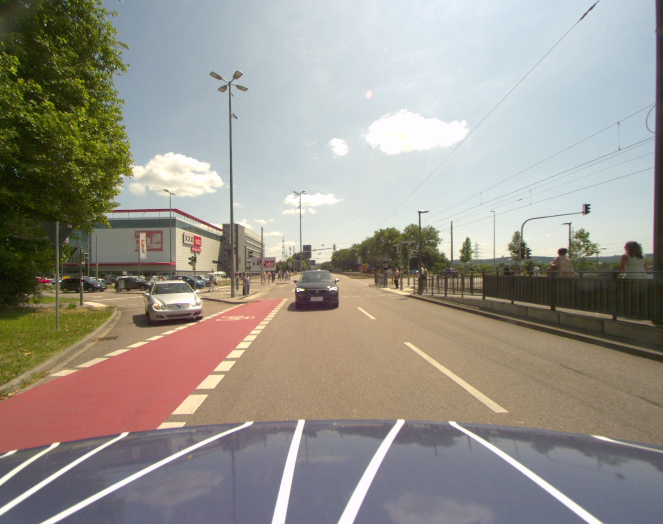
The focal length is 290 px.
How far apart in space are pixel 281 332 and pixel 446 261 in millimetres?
81999

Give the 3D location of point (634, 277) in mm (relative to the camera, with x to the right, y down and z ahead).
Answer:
(6162, 349, 6729)

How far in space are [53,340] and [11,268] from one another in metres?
4.91

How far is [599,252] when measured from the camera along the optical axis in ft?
141

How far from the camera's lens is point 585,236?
4375cm

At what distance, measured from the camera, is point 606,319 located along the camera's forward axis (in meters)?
6.39

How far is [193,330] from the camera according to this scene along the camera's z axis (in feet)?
28.2

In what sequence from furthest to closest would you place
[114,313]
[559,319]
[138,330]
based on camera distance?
[114,313] → [138,330] → [559,319]

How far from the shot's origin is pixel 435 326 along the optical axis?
8.75 metres

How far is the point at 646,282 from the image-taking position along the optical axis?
18.7 ft

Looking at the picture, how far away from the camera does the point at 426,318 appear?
402 inches

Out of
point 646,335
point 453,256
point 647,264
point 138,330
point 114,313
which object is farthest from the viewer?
point 453,256

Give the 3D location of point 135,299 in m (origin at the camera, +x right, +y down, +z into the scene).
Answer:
(-15.27, 2.90, 21.21)

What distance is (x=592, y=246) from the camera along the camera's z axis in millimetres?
43397

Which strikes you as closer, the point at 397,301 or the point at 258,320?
the point at 258,320

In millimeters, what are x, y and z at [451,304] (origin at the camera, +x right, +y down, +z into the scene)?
(4781, 1719, 12409)

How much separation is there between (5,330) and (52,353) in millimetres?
4159

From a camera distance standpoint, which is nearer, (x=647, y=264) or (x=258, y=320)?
(x=647, y=264)

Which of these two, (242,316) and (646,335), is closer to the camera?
(646,335)

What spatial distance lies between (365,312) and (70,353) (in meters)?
9.19

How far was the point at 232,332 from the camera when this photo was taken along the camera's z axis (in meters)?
8.22

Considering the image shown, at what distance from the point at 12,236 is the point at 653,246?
697 inches

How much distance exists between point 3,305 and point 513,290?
17907 millimetres
